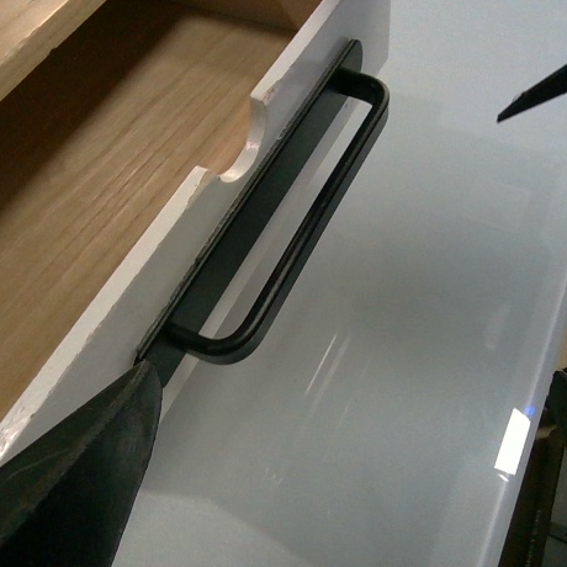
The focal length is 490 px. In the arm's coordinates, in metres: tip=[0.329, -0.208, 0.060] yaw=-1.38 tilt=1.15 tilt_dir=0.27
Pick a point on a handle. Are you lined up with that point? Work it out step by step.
Handle: at (227, 350)
Spot straight below the gripper: (383, 542)
Offset right in the picture ≈ -0.048 m
Offset up in the picture ≈ 0.041 m
Picture right, in the arm's axes = (cos(yaw), sin(yaw)) = (cos(-1.38), sin(-1.38)) = (0.190, -0.982)
Picture up, in the arm's axes = (-sin(yaw), cos(yaw)) = (0.982, 0.190)
Move = offset right * picture right + offset up * picture up = -0.048 * (0.190, -0.982) + 0.041 * (0.982, 0.190) = (0.031, 0.055) m
Target = tip + move = (0.329, -0.208) + (0.031, 0.055) = (0.360, -0.153) m
Length of the move = sqrt(0.031^2 + 0.055^2) = 0.063 m
Lined up (within 0.02 m)? 0.063 >= 0.02, so no
